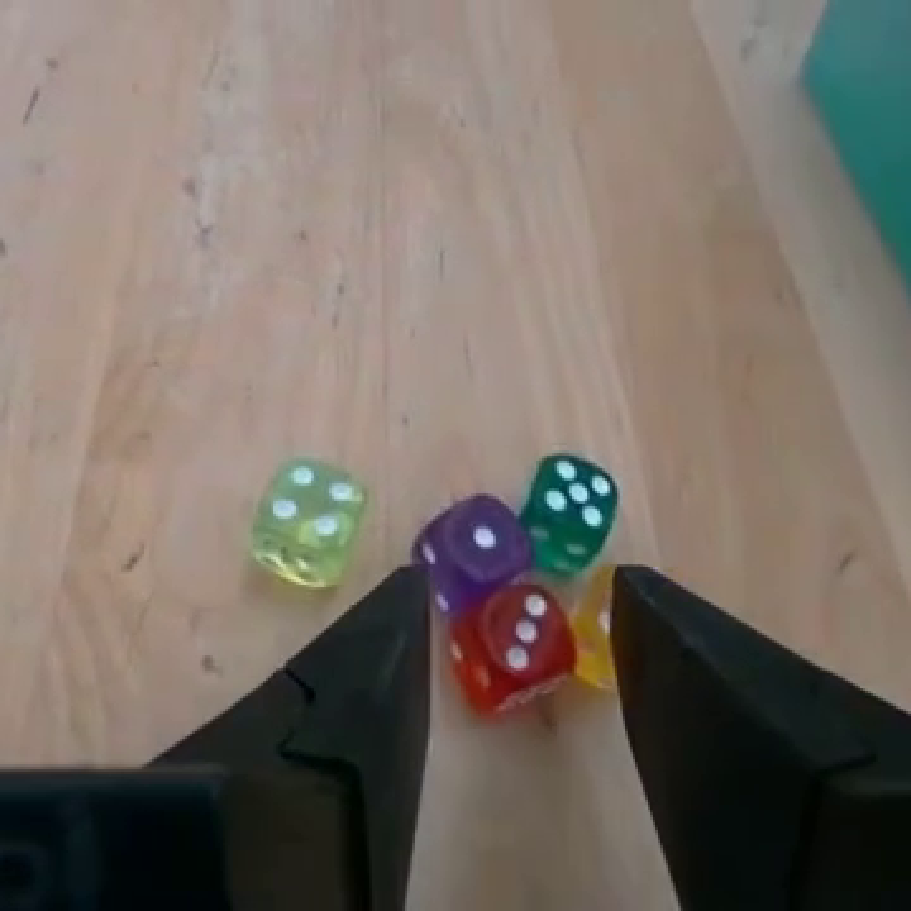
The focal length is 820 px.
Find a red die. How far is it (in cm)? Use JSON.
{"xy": [512, 636], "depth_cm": 11.2}
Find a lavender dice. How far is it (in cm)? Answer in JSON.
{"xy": [471, 547], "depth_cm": 11.7}
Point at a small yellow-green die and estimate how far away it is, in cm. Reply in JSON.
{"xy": [315, 502], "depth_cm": 11.3}
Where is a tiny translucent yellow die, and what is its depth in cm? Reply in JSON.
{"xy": [590, 616], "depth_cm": 12.4}
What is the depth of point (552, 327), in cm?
16.0
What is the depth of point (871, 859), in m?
0.051
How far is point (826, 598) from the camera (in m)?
0.140
